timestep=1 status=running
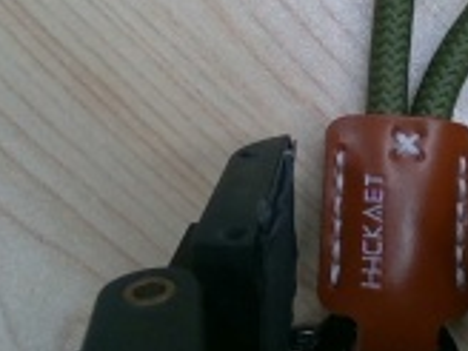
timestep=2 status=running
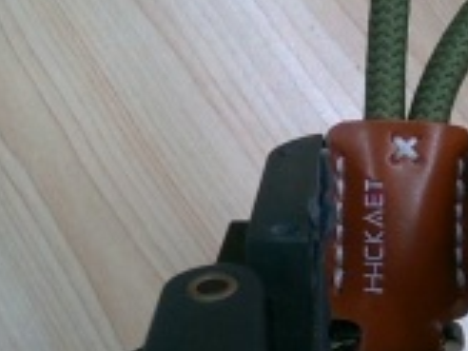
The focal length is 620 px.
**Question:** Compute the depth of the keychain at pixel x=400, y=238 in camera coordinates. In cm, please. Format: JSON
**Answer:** {"answer_cm": 8.8}

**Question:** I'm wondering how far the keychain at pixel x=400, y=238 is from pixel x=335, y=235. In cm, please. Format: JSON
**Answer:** {"answer_cm": 1.0}

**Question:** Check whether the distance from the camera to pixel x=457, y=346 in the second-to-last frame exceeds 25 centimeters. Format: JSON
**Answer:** {"answer": false}

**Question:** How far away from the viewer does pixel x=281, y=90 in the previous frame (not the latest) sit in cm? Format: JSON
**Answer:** {"answer_cm": 11.3}

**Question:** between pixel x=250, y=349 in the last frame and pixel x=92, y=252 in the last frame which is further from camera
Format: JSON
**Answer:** {"answer": "pixel x=92, y=252 in the last frame"}

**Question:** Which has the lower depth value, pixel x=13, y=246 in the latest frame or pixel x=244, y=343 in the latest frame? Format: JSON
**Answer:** {"answer": "pixel x=244, y=343 in the latest frame"}

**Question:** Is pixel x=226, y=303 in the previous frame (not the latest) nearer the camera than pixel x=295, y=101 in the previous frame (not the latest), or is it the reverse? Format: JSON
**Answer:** {"answer": "pixel x=226, y=303 in the previous frame (not the latest)"}

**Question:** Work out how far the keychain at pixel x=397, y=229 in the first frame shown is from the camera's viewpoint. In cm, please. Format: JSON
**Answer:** {"answer_cm": 9.5}

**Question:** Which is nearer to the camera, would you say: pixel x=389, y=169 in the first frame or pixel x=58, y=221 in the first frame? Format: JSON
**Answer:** {"answer": "pixel x=389, y=169 in the first frame"}

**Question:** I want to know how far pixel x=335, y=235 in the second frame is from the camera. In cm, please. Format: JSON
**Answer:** {"answer_cm": 8.9}

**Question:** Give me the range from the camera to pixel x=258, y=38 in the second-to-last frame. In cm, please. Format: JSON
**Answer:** {"answer_cm": 11.5}

